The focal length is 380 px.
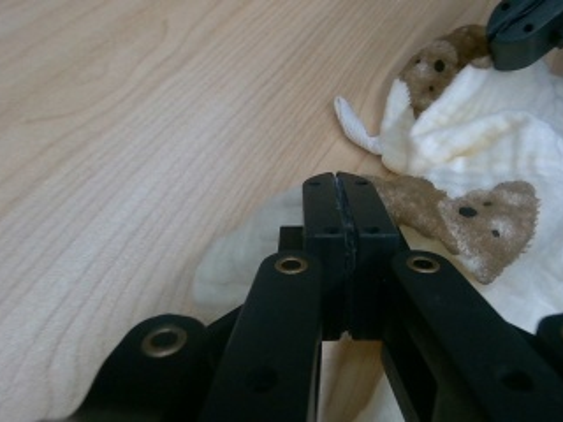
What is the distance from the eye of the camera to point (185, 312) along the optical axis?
133mm

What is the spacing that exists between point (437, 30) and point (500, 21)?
3.27 inches

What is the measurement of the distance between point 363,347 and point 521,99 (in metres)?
0.121

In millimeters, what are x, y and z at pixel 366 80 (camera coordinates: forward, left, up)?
(189, -43, 66)

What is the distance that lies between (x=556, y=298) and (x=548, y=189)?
0.206 ft

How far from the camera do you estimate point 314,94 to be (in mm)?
180

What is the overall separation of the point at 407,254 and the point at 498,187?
4.9 centimetres

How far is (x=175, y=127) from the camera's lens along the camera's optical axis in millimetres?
162

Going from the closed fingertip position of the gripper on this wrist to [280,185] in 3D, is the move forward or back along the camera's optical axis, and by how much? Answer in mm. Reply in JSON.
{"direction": "forward", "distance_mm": 48}

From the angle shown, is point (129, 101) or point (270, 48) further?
point (270, 48)

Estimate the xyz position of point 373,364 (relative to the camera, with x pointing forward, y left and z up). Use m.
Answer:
(0.136, -0.034, -0.056)

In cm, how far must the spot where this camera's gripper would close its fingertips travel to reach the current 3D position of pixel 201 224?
6.1

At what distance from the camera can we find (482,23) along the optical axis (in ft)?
0.723

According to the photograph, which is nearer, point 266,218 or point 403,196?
point 403,196

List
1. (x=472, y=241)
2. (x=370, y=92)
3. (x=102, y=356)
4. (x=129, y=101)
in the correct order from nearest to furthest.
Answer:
(x=472, y=241) → (x=102, y=356) → (x=129, y=101) → (x=370, y=92)

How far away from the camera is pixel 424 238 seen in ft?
0.303

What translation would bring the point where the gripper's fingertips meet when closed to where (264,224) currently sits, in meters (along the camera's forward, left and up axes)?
(0.031, 0.024, -0.003)

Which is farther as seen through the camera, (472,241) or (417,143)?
(417,143)

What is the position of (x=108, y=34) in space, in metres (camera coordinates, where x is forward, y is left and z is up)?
(0.176, 0.077, 0.079)

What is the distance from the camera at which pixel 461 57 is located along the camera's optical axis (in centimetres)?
16.4

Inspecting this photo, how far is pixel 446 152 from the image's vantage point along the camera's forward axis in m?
0.129

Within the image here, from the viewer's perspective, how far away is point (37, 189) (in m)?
0.145

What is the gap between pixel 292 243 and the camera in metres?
0.091

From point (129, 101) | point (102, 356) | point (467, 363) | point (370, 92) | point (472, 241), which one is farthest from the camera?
point (370, 92)

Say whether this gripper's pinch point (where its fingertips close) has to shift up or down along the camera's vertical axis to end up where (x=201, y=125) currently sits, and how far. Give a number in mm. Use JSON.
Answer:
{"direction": "up", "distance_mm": 38}

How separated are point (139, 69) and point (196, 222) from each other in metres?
0.076

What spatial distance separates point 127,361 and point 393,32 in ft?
0.683
